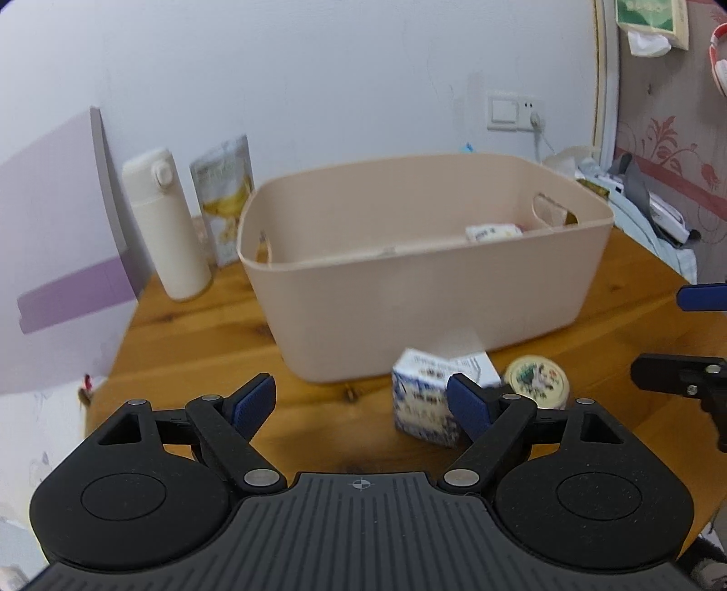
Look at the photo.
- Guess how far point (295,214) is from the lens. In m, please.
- Roughly 0.358 m.
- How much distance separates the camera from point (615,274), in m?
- Roughly 0.347 m.
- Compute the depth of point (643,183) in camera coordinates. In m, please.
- Roughly 0.522 m.
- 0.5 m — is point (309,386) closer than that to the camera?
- Yes.
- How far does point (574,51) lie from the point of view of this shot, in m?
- Roughly 0.570 m.
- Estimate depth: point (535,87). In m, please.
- Roughly 0.622 m.
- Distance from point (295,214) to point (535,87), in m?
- Roughly 0.694 m.
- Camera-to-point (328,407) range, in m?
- Roughly 0.251 m.
